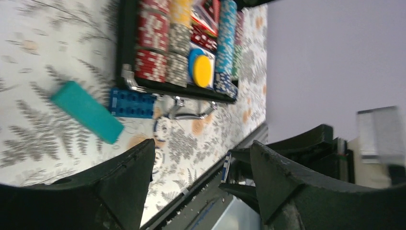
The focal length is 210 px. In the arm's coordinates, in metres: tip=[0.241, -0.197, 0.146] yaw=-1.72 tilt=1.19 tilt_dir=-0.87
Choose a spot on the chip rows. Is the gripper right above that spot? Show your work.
Chip rows: at (155, 41)
Going straight down, the gripper lands at: (99, 128)
Error right in the image ≈ 0.047 m
Error up in the image ≈ 0.094 m
Image right, in the arm's axes = (cos(yaw), sin(yaw)) = (cos(-1.72), sin(-1.72)) = (-0.149, -0.989)
Image up, in the arm's axes = (-sin(yaw), cos(yaw)) = (0.989, -0.149)
Move = error right × image right + error up × image up = 0.047 × (-0.149, -0.989) + 0.094 × (0.989, -0.149) = (0.086, -0.060) m
New position = tip + move = (0.241, -0.197) + (0.086, -0.060) = (0.327, -0.257) m
Distance to move = √(0.086² + (-0.060)²) = 0.105 m
Lined up (within 0.02 m)? 0.105 ≥ 0.02, so no
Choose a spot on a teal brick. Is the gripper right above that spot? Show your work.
Teal brick: at (86, 111)
Going straight down, the gripper lands at: (99, 128)
Error right in the image ≈ -0.013 m
Error up in the image ≈ 0.019 m
Image right, in the arm's axes = (cos(yaw), sin(yaw)) = (cos(-1.72), sin(-1.72)) = (-0.149, -0.989)
Image up, in the arm's axes = (-sin(yaw), cos(yaw)) = (0.989, -0.149)
Move = error right × image right + error up × image up = -0.013 × (-0.149, -0.989) + 0.019 × (0.989, -0.149) = (0.021, 0.010) m
New position = tip + move = (0.241, -0.197) + (0.021, 0.010) = (0.262, -0.187) m
Distance to move = √(0.021² + 0.010²) = 0.023 m
Lined up (within 0.02 m)? 0.023 ≥ 0.02, so no
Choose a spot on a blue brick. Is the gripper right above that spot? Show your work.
Blue brick: at (131, 103)
Going straight down, the gripper lands at: (99, 128)
Error right in the image ≈ 0.044 m
Error up in the image ≈ 0.026 m
Image right, in the arm's axes = (cos(yaw), sin(yaw)) = (cos(-1.72), sin(-1.72)) = (-0.149, -0.989)
Image up, in the arm's axes = (-sin(yaw), cos(yaw)) = (0.989, -0.149)
Move = error right × image right + error up × image up = 0.044 × (-0.149, -0.989) + 0.026 × (0.989, -0.149) = (0.019, -0.047) m
New position = tip + move = (0.241, -0.197) + (0.019, -0.047) = (0.260, -0.244) m
Distance to move = √(0.019² + (-0.047)²) = 0.051 m
Lined up (within 0.02 m)? 0.051 ≥ 0.02, so no
